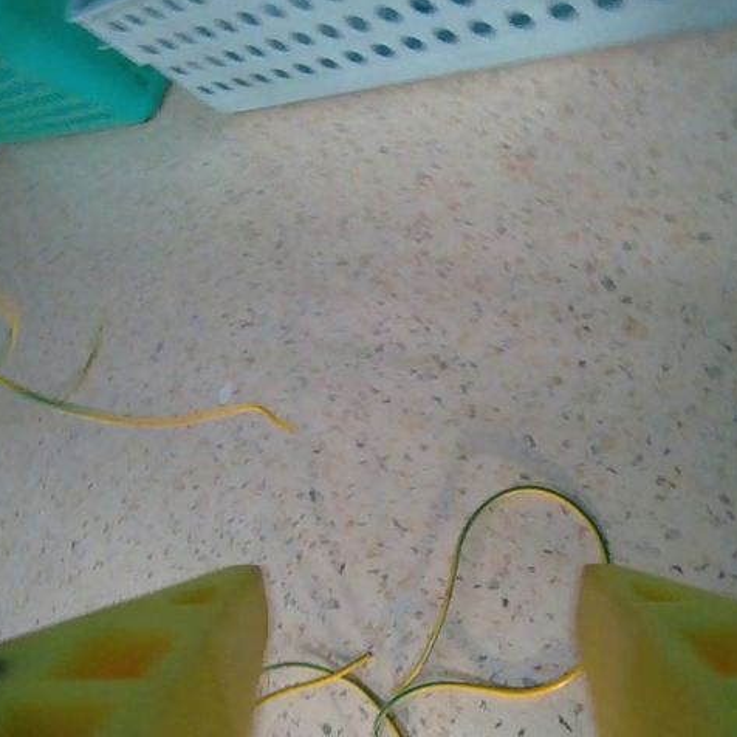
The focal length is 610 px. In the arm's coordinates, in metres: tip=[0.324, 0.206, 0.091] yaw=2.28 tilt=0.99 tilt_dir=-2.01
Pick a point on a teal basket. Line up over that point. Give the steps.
Teal basket: pixel (5, 71)
Spot straight below the gripper: (588, 608)
Offset right in the image ~ -0.255 m
Offset up in the image ~ 0.271 m
Image right, in the arm's axes = (cos(yaw), sin(yaw)) = (cos(2.28), sin(2.28)) = (-0.651, 0.759)
Image up, in the arm's axes = (-sin(yaw), cos(yaw)) = (-0.759, -0.651)
Move = offset right * image right + offset up * image up = -0.255 * (-0.651, 0.759) + 0.271 * (-0.759, -0.651) = (-0.040, -0.370) m
New position = tip + move = (0.324, 0.206) + (-0.040, -0.370) = (0.284, -0.164) m
Distance to move = sqrt((-0.040)**2 + (-0.370)**2) = 0.372 m
Lined up to begin with (within 0.02 m)? 0.372 >= 0.02, so no
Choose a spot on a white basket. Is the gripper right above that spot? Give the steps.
White basket: pixel (246, 51)
Spot straight below the gripper: (588, 608)
Offset right in the image ~ -0.105 m
Offset up in the image ~ 0.223 m
Image right, in the arm's axes = (cos(yaw), sin(yaw)) = (cos(2.28), sin(2.28)) = (-0.651, 0.759)
Image up, in the arm's axes = (-sin(yaw), cos(yaw)) = (-0.759, -0.651)
Move = offset right * image right + offset up * image up = -0.105 * (-0.651, 0.759) + 0.223 * (-0.759, -0.651) = (-0.101, -0.225) m
New position = tip + move = (0.324, 0.206) + (-0.101, -0.225) = (0.223, -0.019) m
Distance to move = sqrt((-0.101)**2 + (-0.225)**2) = 0.247 m
Lined up (within 0.02 m)? 0.247 >= 0.02, so no
